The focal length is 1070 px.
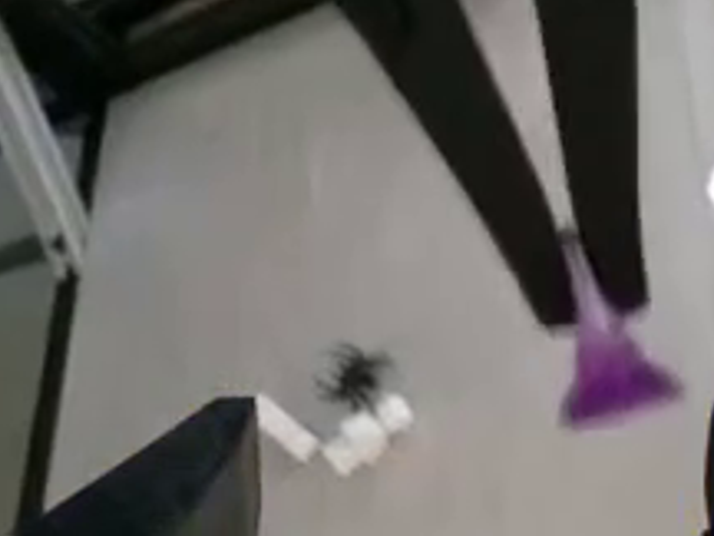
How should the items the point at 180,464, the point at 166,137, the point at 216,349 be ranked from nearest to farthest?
the point at 180,464 < the point at 216,349 < the point at 166,137

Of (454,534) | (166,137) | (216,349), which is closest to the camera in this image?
(454,534)

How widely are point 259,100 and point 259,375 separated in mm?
156

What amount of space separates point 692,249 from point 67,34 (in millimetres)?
352

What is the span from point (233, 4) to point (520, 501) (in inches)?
12.50

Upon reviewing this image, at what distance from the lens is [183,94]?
1.903ft

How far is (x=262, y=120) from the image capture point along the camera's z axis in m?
0.53

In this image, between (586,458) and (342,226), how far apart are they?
0.532 ft

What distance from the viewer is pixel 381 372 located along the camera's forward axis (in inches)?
16.52

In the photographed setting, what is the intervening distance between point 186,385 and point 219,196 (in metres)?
0.10

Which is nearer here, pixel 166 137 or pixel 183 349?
pixel 183 349

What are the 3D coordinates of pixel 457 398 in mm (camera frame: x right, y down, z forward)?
(38, 48, 394)

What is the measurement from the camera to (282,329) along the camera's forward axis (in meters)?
0.46

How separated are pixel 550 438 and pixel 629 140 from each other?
0.26 metres

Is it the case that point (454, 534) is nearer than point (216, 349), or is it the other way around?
point (454, 534)

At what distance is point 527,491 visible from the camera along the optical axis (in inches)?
14.25

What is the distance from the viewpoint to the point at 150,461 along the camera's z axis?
8.9 cm

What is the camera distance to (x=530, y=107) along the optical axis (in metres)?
0.44

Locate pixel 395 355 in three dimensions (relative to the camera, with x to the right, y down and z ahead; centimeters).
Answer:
(1.5, 3.4, 41.9)

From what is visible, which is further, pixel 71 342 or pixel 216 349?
pixel 71 342

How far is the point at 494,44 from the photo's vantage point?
0.47 metres

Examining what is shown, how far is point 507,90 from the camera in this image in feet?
1.48

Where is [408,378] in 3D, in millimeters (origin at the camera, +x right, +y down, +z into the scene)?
(20, 42, 411)
